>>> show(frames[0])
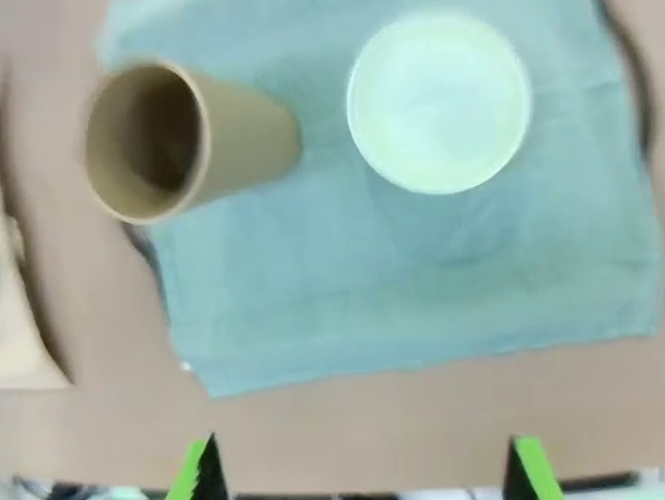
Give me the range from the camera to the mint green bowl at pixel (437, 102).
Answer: The camera is 36.3 cm from the mint green bowl at pixel (437, 102).
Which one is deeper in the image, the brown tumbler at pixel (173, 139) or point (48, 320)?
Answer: point (48, 320)
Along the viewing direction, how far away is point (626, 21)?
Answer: Close to 33.0 cm.
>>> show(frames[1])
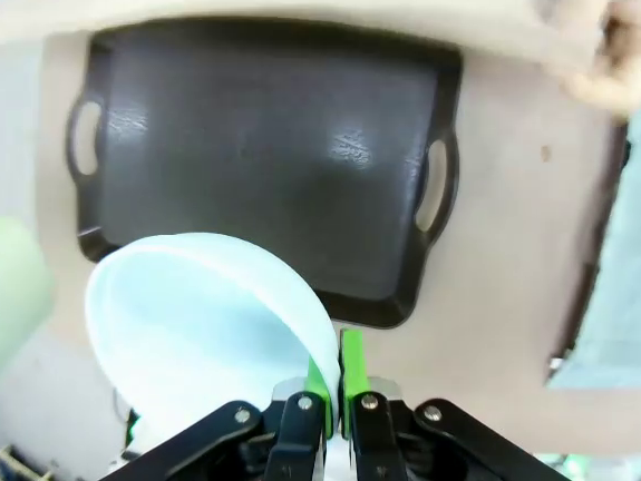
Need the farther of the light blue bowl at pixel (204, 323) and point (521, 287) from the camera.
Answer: Point (521, 287) sits farther back.
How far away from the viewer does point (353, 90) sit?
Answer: Looks like 35.5 cm.
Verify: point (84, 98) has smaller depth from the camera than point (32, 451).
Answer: Yes
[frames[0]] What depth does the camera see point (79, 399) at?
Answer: Approximately 54.3 cm.
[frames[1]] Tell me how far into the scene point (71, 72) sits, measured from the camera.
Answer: It's about 40.1 cm away.
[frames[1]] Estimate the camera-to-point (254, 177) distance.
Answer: The camera is 39.3 cm from point (254, 177).
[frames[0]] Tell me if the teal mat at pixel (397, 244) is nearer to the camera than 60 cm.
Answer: Yes
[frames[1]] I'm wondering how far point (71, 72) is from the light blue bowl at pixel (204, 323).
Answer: It comes to 41.9 cm.
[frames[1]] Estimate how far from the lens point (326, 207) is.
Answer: Roughly 38.8 cm.
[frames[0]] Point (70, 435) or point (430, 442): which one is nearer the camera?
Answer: point (430, 442)
